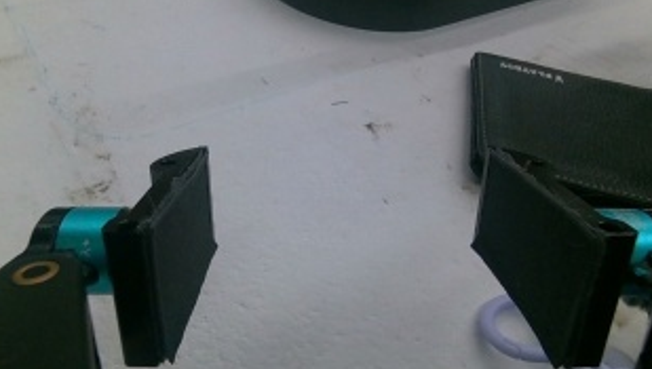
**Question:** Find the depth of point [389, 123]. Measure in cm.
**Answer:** 22cm

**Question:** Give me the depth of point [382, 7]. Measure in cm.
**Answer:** 26cm

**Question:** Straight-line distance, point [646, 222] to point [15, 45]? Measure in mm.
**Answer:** 258mm

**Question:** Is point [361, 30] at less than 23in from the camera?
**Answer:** Yep

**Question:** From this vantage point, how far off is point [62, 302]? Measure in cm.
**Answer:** 6cm

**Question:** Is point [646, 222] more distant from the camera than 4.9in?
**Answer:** Nope

